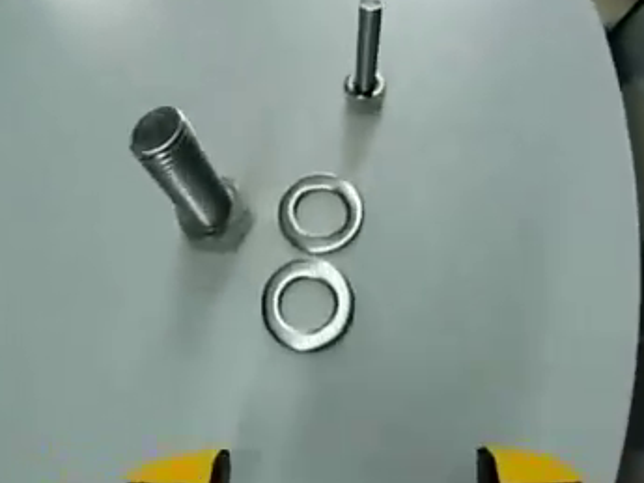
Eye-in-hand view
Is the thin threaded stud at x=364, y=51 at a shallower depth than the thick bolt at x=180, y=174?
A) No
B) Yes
A)
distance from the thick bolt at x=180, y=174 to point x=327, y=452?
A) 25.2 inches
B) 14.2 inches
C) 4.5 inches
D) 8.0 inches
C)
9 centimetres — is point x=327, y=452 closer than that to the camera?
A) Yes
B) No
B)
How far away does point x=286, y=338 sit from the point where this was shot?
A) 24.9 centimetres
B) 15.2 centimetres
B)
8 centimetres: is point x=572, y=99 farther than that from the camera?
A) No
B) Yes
B)
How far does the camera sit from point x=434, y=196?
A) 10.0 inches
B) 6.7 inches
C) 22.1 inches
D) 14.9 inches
B)
